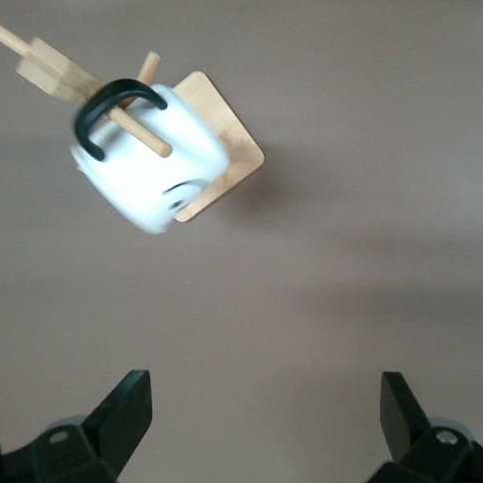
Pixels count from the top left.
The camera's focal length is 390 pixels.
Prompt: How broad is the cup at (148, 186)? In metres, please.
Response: ~0.096 m

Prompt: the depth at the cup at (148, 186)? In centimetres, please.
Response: ~28.3 cm

